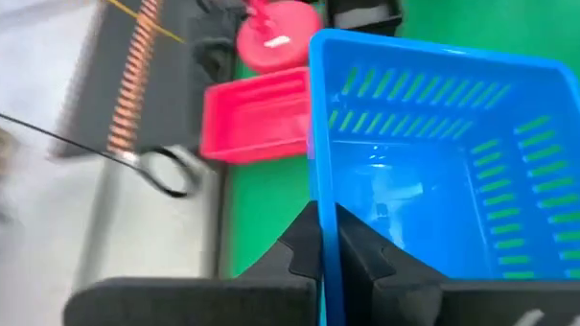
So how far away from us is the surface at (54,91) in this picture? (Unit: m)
Approximately 2.071 meters
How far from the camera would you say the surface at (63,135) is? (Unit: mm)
Approximately 1866 millimeters
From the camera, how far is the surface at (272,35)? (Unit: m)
Approximately 0.516 meters
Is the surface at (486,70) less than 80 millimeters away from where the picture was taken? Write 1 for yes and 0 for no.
0
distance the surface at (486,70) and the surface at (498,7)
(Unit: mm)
Approximately 438 millimeters
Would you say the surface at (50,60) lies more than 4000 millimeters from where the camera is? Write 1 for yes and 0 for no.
0
